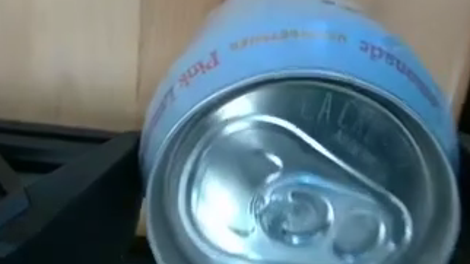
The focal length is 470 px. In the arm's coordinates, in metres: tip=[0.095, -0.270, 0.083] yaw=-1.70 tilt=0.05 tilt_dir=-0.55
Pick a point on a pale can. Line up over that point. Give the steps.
Pale can: at (301, 171)
Where the gripper would land: (287, 150)
Offset right in the picture ≈ -0.001 m
Offset up in the picture ≈ 0.008 m (measured in the arm's xy plane; from this camera angle, the point appears below the landing spot)
Picture right, in the arm's axes = (cos(yaw), sin(yaw)) = (cos(-1.70), sin(-1.70)) = (-0.129, -0.992)
Picture up, in the arm's axes = (-sin(yaw), cos(yaw)) = (0.992, -0.129)
Move = offset right * picture right + offset up * picture up = -0.001 * (-0.129, -0.992) + 0.008 * (0.992, -0.129) = (0.008, 0.000) m
Target = tip + move = (0.095, -0.270) + (0.008, 0.000) = (0.103, -0.270) m
Length of the move = sqrt(0.008^2 + 0.000^2) = 0.008 m
Lined up to begin with (within 0.02 m)? 0.008 < 0.02, so yes
